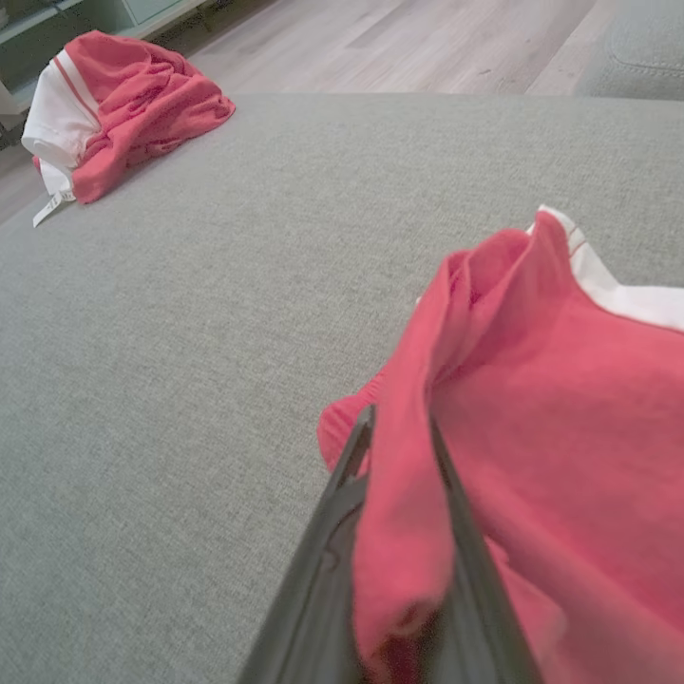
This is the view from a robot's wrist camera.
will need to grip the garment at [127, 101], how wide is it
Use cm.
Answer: about 11.8 centimeters
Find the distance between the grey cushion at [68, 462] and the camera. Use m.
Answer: about 0.221 meters
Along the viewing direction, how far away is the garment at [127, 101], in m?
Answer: about 0.393 meters
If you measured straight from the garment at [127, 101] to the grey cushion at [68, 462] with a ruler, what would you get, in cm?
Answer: about 33.5 centimeters
